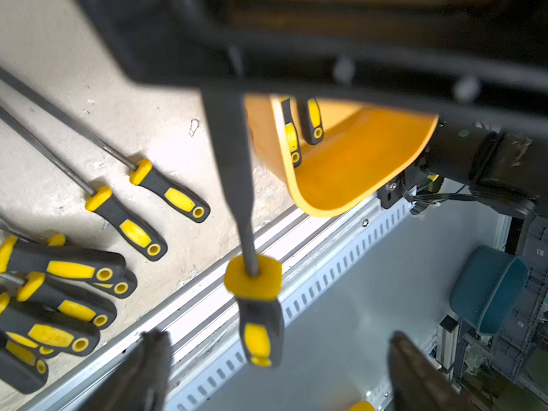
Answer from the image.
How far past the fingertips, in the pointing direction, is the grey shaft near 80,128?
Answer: Approximately 0.093 meters
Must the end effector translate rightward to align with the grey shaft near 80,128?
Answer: No
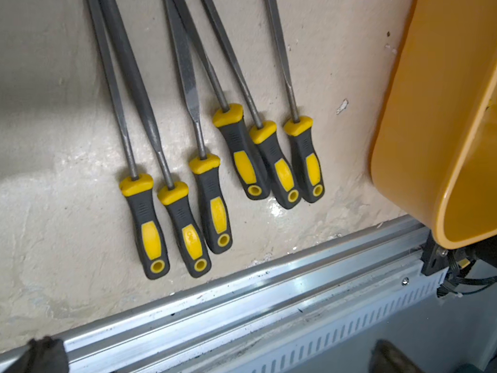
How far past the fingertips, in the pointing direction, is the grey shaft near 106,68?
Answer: Approximately 0.079 meters
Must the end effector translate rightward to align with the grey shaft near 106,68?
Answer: No
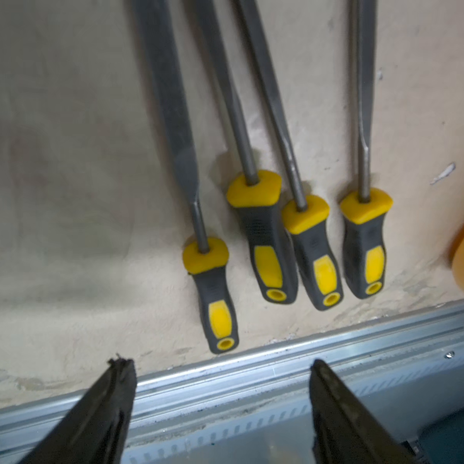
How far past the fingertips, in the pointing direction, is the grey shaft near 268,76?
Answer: Approximately 0.015 meters
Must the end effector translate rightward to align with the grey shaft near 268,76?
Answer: Yes
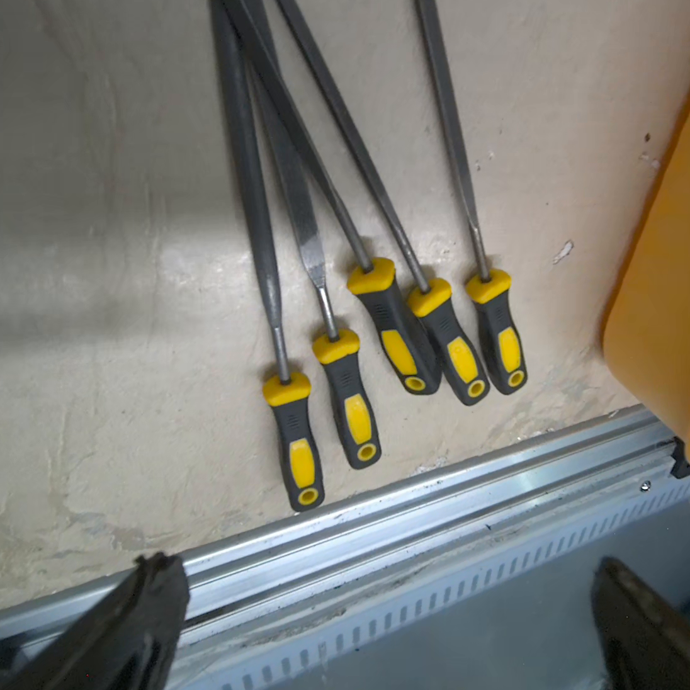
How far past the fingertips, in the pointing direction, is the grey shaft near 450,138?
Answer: Approximately 0.084 meters
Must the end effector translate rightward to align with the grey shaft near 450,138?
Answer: Yes
